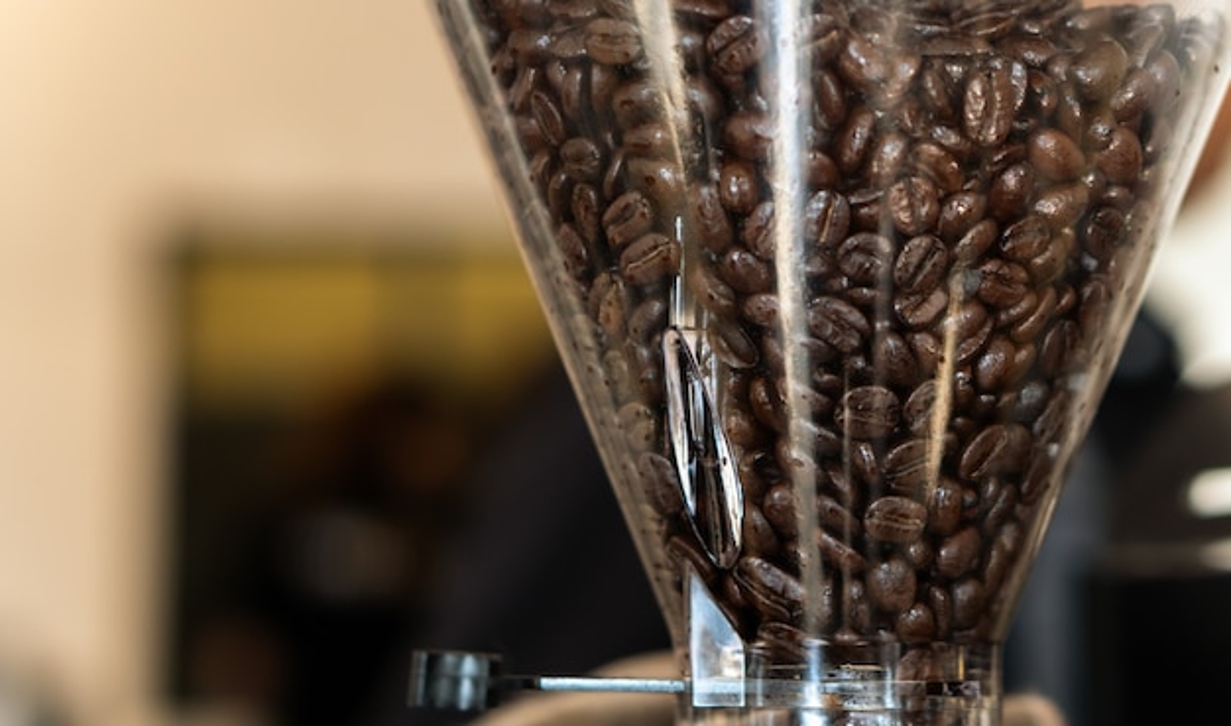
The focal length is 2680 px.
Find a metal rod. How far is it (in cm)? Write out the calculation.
Pixel: (592, 683)
Opposite edges: (498, 681), (685, 687)
Size in the image = sqrt((685 - 498)**2 + (687 - 681)**2) = 187 px
Actual size ~ 2.9 cm
Depth = focal length * actual size / size in the image = 2680 * 2.9 / 187 = 41.6 cm
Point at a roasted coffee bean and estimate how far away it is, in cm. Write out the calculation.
Pixel: (988, 105)
Opposite edges: (986, 146), (992, 67)
Size in the image = sqrt((992 - 986)**2 + (146 - 67)**2) = 79 px
Actual size ~ 1.2 cm
Depth = focal length * actual size / size in the image = 2680 * 1.2 / 79 = 40.7 cm
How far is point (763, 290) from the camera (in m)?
0.402
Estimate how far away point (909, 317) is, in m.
0.402
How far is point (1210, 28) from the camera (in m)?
0.416
